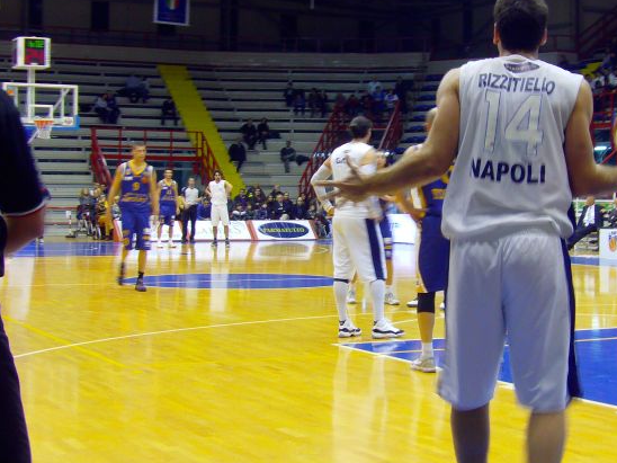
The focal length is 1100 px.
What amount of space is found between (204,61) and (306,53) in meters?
3.87

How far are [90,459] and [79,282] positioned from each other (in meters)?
10.4

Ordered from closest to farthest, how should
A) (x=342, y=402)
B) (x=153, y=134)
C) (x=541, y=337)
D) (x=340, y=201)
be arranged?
(x=541, y=337) → (x=342, y=402) → (x=340, y=201) → (x=153, y=134)

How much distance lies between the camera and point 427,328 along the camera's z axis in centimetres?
805

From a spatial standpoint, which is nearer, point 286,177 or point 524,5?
point 524,5

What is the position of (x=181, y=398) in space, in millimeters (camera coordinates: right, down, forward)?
(-801, 1061, 7171)

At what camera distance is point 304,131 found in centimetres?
3848

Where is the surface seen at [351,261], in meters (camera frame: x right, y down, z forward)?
(0.39, 0.27, 9.82)

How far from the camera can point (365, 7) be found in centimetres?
4441

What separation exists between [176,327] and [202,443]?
496cm

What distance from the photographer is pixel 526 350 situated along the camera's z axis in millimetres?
3612

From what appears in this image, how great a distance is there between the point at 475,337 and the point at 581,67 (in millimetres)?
34517

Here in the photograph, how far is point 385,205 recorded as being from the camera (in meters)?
10.7

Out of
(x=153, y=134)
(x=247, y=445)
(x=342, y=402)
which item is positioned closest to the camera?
(x=247, y=445)

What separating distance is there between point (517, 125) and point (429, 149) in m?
0.31

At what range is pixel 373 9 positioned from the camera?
146 feet

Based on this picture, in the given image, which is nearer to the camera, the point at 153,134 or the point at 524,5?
the point at 524,5

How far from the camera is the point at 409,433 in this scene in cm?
605

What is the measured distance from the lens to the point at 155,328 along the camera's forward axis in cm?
1065

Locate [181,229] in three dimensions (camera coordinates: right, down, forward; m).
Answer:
(-2.97, -0.06, 26.41)

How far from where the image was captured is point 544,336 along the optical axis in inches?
141

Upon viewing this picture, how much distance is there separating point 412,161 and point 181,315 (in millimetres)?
8215

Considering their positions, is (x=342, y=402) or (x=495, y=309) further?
(x=342, y=402)
